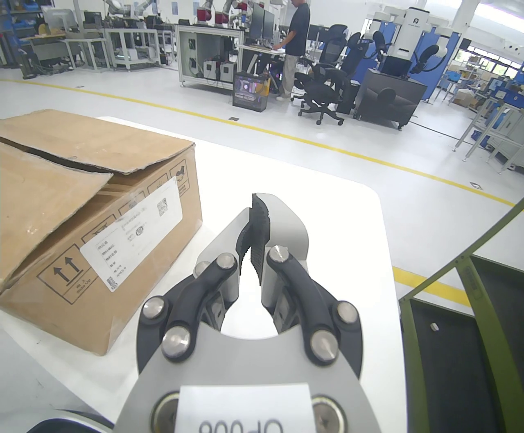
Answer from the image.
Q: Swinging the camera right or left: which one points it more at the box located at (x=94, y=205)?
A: Left
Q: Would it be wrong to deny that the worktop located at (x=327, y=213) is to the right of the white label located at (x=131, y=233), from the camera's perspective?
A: Yes
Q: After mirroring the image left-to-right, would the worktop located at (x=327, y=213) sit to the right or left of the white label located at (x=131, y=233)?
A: Left
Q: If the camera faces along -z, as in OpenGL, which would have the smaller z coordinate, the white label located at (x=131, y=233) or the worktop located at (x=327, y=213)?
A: The worktop
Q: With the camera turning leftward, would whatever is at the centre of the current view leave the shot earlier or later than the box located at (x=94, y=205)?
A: Earlier
